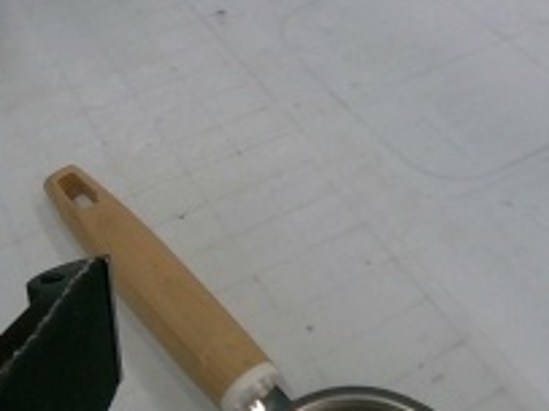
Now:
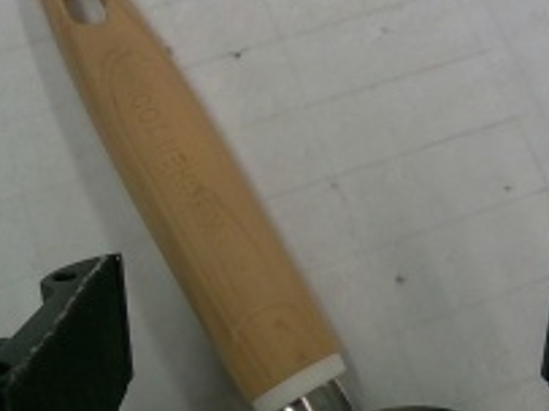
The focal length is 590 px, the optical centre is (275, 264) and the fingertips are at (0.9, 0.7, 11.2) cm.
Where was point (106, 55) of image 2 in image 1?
[100, 221]
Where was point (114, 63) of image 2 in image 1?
[106, 224]
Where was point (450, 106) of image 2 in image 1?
[321, 223]
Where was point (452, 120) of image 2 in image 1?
[325, 230]
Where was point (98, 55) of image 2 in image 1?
[95, 222]
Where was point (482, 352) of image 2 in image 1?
[375, 363]
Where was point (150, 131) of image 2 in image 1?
[132, 255]
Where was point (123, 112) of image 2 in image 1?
[114, 249]
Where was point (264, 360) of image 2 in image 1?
[223, 369]
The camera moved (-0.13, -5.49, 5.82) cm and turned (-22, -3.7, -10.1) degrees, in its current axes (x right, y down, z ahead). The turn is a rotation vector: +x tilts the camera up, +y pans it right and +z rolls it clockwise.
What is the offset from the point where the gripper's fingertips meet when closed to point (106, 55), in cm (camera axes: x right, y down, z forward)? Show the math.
Same point in image 1: (100, 221)
Lens distortion: small
With the camera's turn undone = (100, 221) rotated by (22, 3.7, 10.1) degrees = (155, -53)
Disparity in y = -53 - 55 = -108 px
Pixels from centre = -53 - 264 = -317 px
Depth = (focal length × move down - pixels from centre × move ahead) / disparity = (590 × (-5.49) - (-317) × 5.82) / (-108) = (-3239.1 - (-1844.94)) / (-108) = -1394.16 / (-108) = 12.9 cm
Right of the camera = (x - centre x) × depth / focal length = (106 - 275) × 12.9 / 590 = -3.7 cm
Down from the camera = (y - centre y) × depth / focal length = (55 - 264) × 12.9 / 590 = -4.6 cm
Offset = (right, down, depth) - fingertips = (-3.7, -4.6, 12.9) - (0.9, 0.7, 11.2) = (-4.6, -5.3, 1.7) cm
Between the fingers? no
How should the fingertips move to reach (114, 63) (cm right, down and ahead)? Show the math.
Same point in image 1: (106, 224)
Lens distortion: small
With the camera's turn undone = (106, 224) rotated by (22, 3.7, 10.1) degrees = (161, -49)
Disparity in y = -49 - 63 = -112 px
Pixels from centre = -49 - 264 = -313 px
Depth = (focal length × move down - pixels from centre × move ahead) / disparity = (590 × (-5.49) - (-313) × 5.82) / (-112) = (-3239.1 - (-1821.66)) / (-112) = -1417.44 / (-112) = 12.7 cm
Right of the camera = (x - centre x) × depth / focal length = (114 - 275) × 12.7 / 590 = -3.5 cm
Down from the camera = (y - centre y) × depth / focal length = (63 - 264) × 12.7 / 590 = -4.3 cm
Offset = (right, down, depth) - fingertips = (-3.5, -4.3, 12.7) - (0.9, 0.7, 11.2) = (-4.4, -5.0, 1.5) cm
Between the fingers? no
